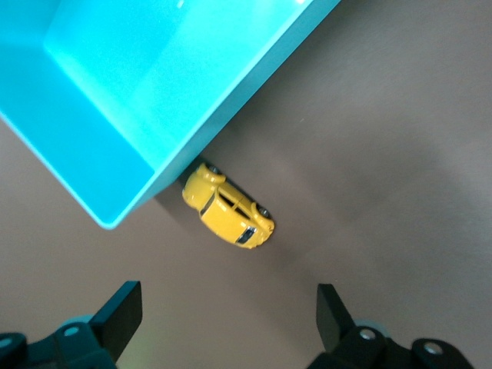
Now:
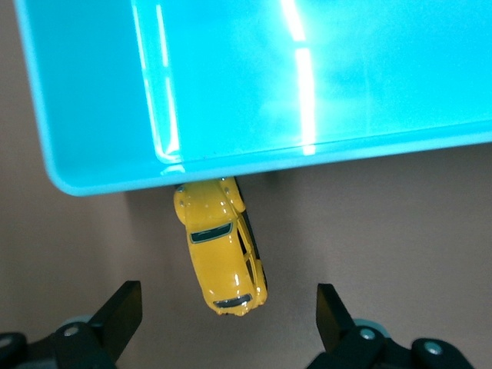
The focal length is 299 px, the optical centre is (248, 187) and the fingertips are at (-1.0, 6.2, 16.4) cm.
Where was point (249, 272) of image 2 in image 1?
[241, 214]
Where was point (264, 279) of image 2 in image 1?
[262, 212]
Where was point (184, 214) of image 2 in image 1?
[193, 202]
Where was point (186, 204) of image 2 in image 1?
[191, 196]
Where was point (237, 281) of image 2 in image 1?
[241, 223]
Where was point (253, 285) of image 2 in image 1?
[250, 220]
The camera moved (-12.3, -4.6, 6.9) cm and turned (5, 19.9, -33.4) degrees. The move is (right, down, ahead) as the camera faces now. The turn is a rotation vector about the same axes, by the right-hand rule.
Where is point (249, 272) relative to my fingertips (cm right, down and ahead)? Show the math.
Same point in image 1: (241, 214)
Lens distortion: small
Without the rotation = (241, 214) rotated by (-5, -19.9, 33.4) degrees = (114, 202)
Disparity in x = 114 - 249 = -135 px
Pixels from centre = 114 - 248 = -134 px
Depth = (focal length * move right - pixels from centre * move ahead) / disparity = (299 * (-12.3) - (-134) * 6.9) / (-135) = (-3677.7 - (-924.6)) / (-135) = -2753.1 / (-135) = 20.4 cm
Right of the camera = (x - centre x) * depth / focal length = (249 - 248) * 20.4 / 299 = 0.1 cm
Down from the camera = (y - centre y) * depth / focal length = (272 - 187) * 20.4 / 299 = 5.8 cm
From the fingertips = (right, down, depth) - fingertips = (0.1, 5.8, 20.4) - (-1.0, 6.2, 16.4) = (1.1, -0.4, 4.0) cm
If I closed now, would that point be between the fingertips? no
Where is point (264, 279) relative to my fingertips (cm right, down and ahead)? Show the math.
Same point in image 1: (262, 212)
Lens distortion: small
Without the rotation = (262, 212) rotated by (-5, -19.9, 33.4) degrees = (136, 212)
Disparity in x = 136 - 264 = -128 px
Pixels from centre = 136 - 248 = -112 px
Depth = (focal length * move right - pixels from centre * move ahead) / disparity = (299 * (-12.3) - (-112) * 6.9) / (-128) = (-3677.7 - (-772.8)) / (-128) = -2904.9 / (-128) = 22.7 cm
Right of the camera = (x - centre x) * depth / focal length = (264 - 248) * 22.7 / 299 = 1.2 cm
Down from the camera = (y - centre y) * depth / focal length = (279 - 187) * 22.7 / 299 = 7.0 cm
From the fingertips = (right, down, depth) - fingertips = (1.2, 7.0, 22.7) - (-1.0, 6.2, 16.4) = (2.2, 0.8, 6.3) cm
If I closed now, would that point be between the fingertips? no
